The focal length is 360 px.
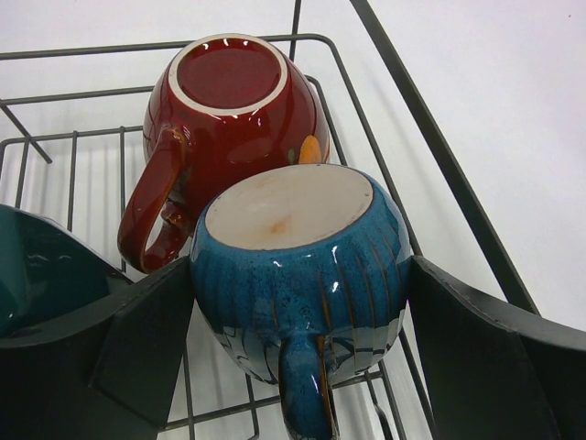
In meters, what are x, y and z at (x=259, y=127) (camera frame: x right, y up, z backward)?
(-0.016, 0.040, -0.154)

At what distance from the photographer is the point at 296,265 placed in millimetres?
104

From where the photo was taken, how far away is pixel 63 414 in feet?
0.223

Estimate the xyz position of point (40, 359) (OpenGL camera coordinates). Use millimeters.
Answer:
(-43, -23, -60)

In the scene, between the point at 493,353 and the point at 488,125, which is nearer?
the point at 493,353

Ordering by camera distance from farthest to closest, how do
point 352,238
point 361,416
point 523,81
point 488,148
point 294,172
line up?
point 523,81
point 488,148
point 361,416
point 294,172
point 352,238

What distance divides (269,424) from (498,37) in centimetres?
41.4

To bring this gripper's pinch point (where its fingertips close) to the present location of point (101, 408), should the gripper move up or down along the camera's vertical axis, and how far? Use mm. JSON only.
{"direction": "down", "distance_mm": 22}

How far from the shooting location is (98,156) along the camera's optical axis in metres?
0.260

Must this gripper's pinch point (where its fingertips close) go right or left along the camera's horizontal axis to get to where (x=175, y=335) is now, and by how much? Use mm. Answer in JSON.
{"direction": "left", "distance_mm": 42}

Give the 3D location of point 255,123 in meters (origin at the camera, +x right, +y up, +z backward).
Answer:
(-0.018, 0.042, -0.153)

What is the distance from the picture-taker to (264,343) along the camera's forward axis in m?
0.109

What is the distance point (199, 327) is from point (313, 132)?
0.422 feet

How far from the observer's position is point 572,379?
54 mm

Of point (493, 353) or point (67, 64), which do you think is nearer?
point (493, 353)

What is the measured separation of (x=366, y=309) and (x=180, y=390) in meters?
0.136

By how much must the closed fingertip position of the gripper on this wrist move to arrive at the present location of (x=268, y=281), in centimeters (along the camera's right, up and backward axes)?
(-0.9, 0.1, 4.4)

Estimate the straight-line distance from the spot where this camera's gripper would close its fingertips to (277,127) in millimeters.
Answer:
61

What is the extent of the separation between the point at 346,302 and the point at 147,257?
0.340ft

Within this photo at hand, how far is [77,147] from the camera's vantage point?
262 mm

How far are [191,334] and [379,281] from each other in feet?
0.454

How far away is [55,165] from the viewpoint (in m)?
0.253

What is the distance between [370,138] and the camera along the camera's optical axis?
10.82 inches

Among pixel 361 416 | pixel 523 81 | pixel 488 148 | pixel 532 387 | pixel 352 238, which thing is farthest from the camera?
pixel 523 81

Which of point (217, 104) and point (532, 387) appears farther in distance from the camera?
point (217, 104)

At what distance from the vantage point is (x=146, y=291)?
10.4cm

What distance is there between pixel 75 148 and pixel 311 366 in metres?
0.251
